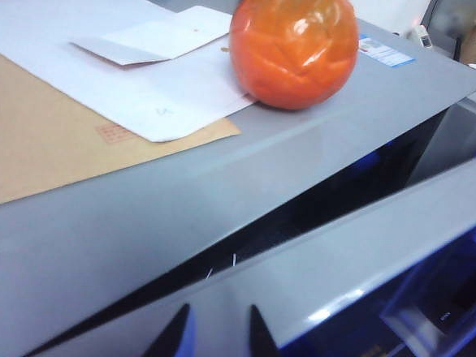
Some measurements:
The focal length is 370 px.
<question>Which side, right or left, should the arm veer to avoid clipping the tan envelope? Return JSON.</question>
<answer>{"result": "right"}</answer>
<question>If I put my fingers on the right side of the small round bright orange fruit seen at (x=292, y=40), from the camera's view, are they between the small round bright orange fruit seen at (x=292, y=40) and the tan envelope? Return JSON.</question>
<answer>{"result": "no"}</answer>
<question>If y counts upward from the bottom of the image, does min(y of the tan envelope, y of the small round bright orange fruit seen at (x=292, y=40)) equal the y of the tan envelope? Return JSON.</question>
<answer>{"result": "yes"}</answer>
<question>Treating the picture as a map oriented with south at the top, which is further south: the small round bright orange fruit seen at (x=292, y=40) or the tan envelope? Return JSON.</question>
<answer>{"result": "the small round bright orange fruit"}</answer>
